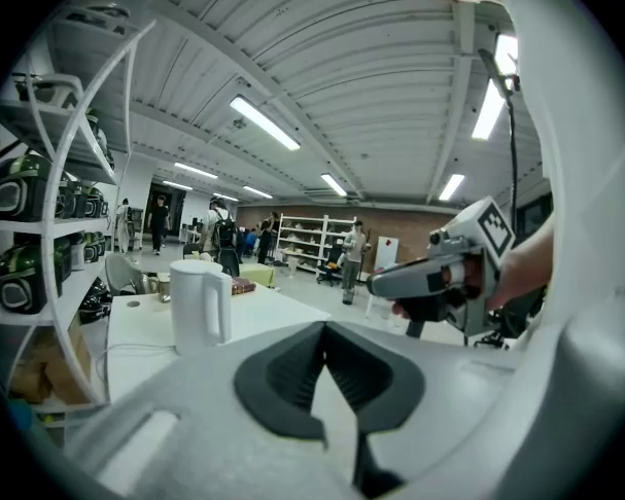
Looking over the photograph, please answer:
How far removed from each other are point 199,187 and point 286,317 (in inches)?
243.31

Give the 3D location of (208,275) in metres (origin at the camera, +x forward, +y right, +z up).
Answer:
(0.309, -0.231, -0.057)

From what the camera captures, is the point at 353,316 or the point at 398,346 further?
the point at 353,316

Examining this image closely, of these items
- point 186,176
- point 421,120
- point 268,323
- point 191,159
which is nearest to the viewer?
point 268,323

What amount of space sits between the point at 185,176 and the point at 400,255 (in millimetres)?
7685

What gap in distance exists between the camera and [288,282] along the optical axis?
3.870 meters

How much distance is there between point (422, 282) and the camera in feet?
0.447

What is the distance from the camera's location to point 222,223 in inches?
74.66

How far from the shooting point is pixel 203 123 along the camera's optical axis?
2.042 meters

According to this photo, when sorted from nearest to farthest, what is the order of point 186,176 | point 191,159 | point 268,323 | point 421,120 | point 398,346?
point 398,346, point 268,323, point 421,120, point 191,159, point 186,176

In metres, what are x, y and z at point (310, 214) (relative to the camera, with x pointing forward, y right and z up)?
(5.545, -0.076, 1.292)

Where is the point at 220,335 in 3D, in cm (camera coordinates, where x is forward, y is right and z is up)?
(30.9, -21.3, -20.0)

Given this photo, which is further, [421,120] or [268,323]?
[421,120]

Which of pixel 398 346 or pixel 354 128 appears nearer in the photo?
pixel 398 346

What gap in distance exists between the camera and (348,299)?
2.923 m

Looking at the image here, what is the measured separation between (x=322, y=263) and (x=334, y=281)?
71.2 cm

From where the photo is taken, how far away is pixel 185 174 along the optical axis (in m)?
4.290

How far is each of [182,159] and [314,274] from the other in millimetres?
5460

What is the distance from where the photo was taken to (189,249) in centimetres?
209.5

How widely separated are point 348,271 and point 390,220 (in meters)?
2.607

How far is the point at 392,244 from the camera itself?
13.019ft

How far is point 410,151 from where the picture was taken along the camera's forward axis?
2.184 meters

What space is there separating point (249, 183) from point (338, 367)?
586.8 centimetres
